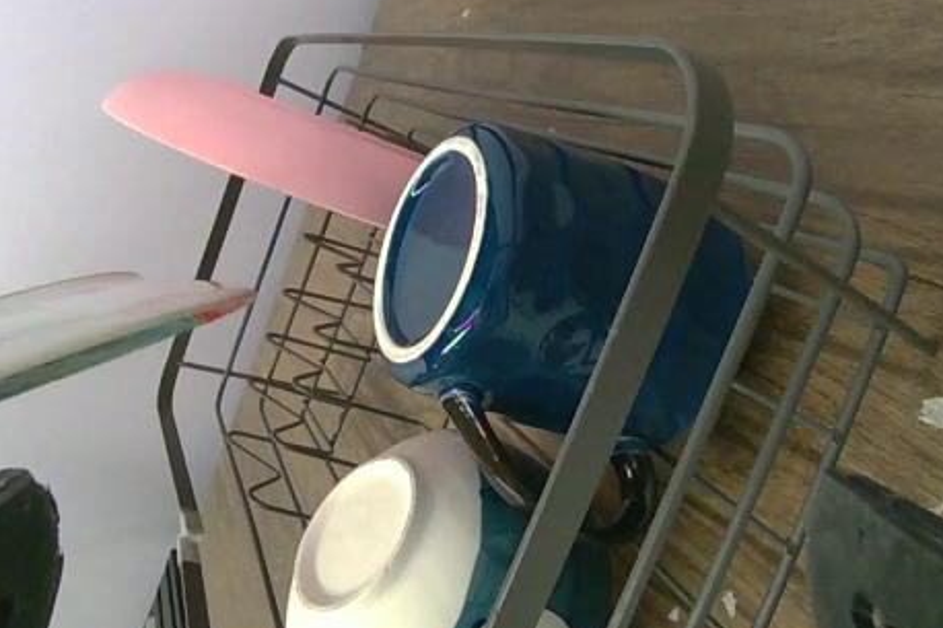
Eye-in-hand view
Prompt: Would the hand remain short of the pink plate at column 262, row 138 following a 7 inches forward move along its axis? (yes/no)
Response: yes

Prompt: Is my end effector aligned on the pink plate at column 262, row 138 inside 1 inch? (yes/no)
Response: no

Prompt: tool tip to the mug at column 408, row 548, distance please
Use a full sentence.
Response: Right now, the mug at column 408, row 548 is 6.2 inches from the gripper tips.

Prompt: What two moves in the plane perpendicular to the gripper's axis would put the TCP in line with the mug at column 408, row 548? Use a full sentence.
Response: The alignment correction needed for the mug at column 408, row 548 in gripper coordinates is 0.3 inches left and 4.6 inches down.

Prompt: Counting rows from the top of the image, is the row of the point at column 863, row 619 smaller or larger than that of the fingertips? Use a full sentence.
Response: The row number is larger for the point at column 863, row 619.

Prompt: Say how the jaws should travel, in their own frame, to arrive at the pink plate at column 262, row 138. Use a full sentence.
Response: In the end effector's own frame, reaching the pink plate at column 262, row 138 takes a move of 2.5 inches left, 0.9 inches down and 8.3 inches forward.

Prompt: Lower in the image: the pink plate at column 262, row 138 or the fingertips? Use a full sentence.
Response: In the image, the fingertips appear lower than the pink plate at column 262, row 138.

